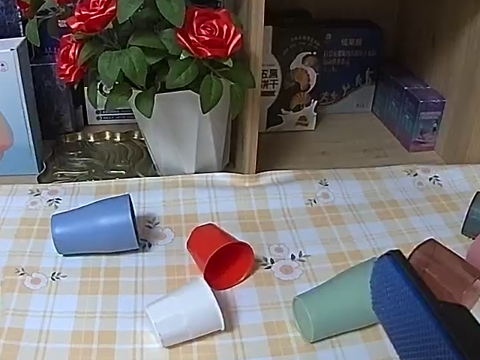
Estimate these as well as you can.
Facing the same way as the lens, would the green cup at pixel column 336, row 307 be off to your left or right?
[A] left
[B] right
[B] right
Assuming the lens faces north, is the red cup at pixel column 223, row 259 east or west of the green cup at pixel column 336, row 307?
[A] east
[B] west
[B] west
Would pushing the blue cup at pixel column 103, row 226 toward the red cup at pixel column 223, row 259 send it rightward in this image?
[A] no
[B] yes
[B] yes
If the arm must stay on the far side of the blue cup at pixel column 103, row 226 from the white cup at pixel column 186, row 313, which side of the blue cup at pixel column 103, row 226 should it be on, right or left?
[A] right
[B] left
[B] left
